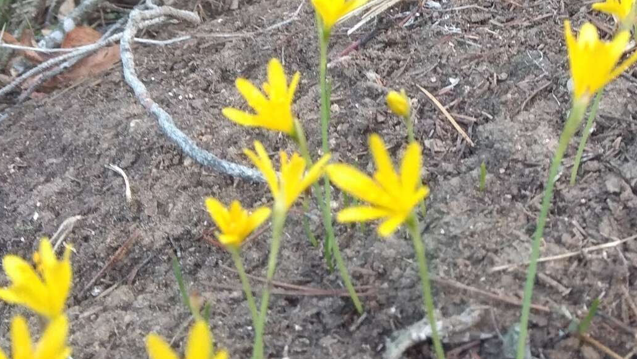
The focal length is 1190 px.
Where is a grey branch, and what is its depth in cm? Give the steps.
Location: (158, 112)
Edges: (129, 13), (229, 176)
Size in the image = sqrt((229 - 129)^2 + (176 - 13)^2) = 191 px
Actual size: about 9.5 cm
Distance from the camera = focal length * actual size / size in the image = 1190 * 9.5 / 191 = 59.2 cm
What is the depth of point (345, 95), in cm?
57.9
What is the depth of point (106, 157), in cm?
58.0
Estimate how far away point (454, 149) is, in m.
0.530
